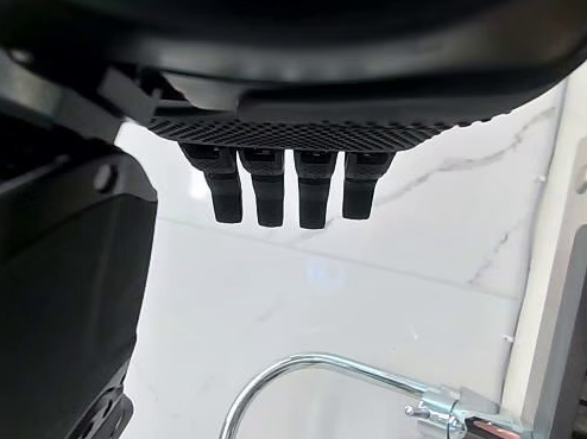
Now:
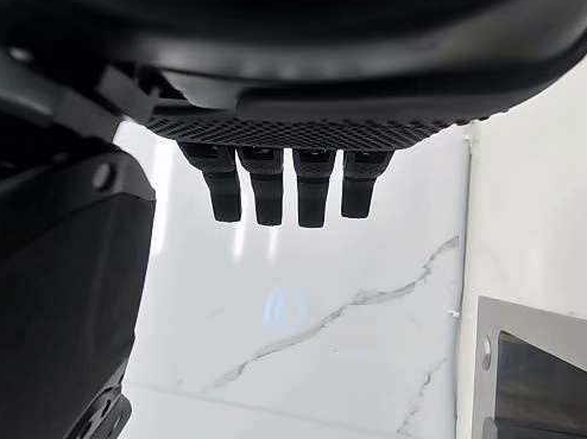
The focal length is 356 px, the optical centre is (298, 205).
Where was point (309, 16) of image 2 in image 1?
on the gripper
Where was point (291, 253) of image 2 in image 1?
hidden
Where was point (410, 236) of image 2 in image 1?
hidden
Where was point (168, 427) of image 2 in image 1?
[261, 261]
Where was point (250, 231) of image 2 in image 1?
hidden
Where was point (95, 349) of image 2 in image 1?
on the gripper
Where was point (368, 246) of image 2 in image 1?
hidden
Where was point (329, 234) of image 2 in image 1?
hidden
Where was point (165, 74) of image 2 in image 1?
on the gripper
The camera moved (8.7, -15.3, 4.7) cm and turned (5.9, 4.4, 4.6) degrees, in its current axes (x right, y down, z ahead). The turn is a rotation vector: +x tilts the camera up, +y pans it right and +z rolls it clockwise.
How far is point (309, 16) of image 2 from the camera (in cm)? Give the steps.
Match in image 1: it moves with the camera, so can't triangulate
Depth ≈ 4.9 cm
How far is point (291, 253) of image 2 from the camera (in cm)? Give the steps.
Match in image 1: hidden, so can't triangulate
Depth ≈ 46.5 cm
